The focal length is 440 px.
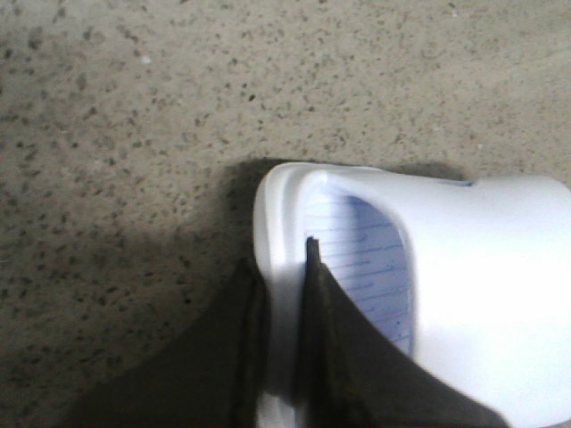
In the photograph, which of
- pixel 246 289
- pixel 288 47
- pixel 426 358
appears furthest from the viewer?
pixel 288 47

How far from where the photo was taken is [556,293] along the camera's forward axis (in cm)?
14.2

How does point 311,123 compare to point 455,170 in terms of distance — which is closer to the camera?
point 311,123

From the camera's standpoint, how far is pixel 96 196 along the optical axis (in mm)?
116

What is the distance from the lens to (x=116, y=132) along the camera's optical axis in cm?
12.0

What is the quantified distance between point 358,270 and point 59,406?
4.02 inches

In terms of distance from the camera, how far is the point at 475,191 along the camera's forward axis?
6.06 inches

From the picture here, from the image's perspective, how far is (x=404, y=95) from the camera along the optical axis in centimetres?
19.4

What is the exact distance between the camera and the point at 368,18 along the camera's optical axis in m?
0.184

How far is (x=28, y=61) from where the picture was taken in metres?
0.109

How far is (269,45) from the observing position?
153 mm

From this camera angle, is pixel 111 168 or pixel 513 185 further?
pixel 513 185

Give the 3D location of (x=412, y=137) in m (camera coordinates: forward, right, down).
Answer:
(0.195, 0.056, -0.025)

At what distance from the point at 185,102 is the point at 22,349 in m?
0.077

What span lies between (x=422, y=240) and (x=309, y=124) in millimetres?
58

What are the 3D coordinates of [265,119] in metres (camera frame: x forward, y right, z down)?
(0.149, -0.007, -0.026)

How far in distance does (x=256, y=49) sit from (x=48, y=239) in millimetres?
88

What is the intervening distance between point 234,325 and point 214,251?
0.052 meters

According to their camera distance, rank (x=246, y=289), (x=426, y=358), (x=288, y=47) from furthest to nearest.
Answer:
1. (x=288, y=47)
2. (x=426, y=358)
3. (x=246, y=289)

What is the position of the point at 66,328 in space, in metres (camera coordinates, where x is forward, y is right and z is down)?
(0.109, -0.054, 0.033)

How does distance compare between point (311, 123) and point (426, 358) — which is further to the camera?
point (311, 123)

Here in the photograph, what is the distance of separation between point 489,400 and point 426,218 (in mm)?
60

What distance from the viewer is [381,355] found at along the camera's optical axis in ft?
0.251
